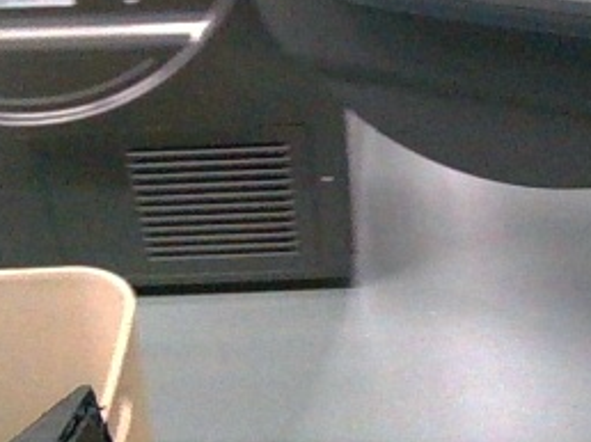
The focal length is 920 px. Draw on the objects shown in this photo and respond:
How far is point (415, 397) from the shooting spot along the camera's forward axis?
0.863 meters

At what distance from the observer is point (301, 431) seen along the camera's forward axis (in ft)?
2.748

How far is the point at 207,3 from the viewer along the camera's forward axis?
0.837 m

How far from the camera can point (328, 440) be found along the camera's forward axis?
0.828 m

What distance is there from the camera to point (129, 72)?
87.4 cm

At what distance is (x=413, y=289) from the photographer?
3.267 feet

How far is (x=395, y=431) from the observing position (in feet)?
2.723

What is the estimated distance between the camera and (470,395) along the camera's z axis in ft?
2.822
